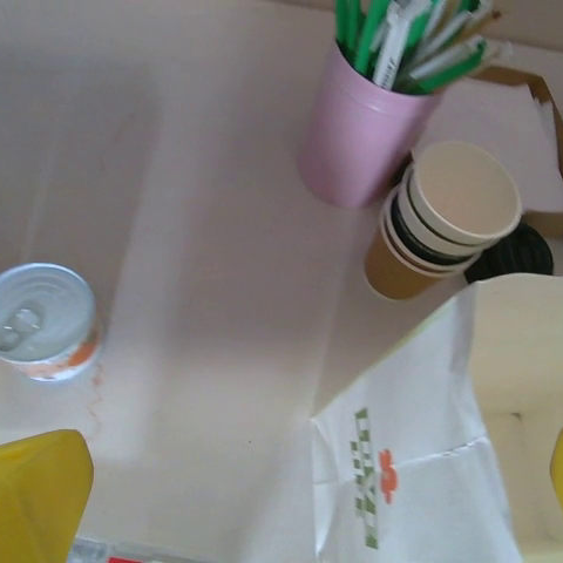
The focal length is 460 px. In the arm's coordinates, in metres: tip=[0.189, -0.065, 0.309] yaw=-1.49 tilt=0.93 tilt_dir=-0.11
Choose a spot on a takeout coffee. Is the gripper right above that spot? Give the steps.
Takeout coffee: pixel (508, 252)
Going straight down, the gripper lands at: (225, 494)
Error right in the picture: about 0.262 m
Error up in the picture: about 0.221 m
Picture right, in the arm's axes = (cos(yaw), sin(yaw)) = (cos(-1.49), sin(-1.49)) = (0.081, -0.997)
Picture up, in the arm's axes = (-sin(yaw), cos(yaw)) = (0.997, 0.081)
Move = error right * picture right + error up * picture up = 0.262 * (0.081, -0.997) + 0.221 * (0.997, 0.081) = (0.242, -0.243) m
New position = tip + move = (0.189, -0.065) + (0.242, -0.243) = (0.431, -0.308) m
Distance to move = sqrt(0.242^2 + (-0.243)^2) = 0.343 m
Lined up (within 0.02 m)? 0.343 >= 0.02, so no
